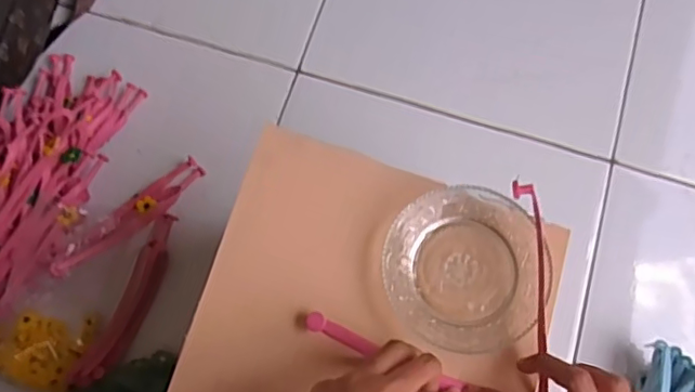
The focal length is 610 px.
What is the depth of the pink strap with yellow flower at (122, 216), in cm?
66.4
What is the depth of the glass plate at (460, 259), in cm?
43.0
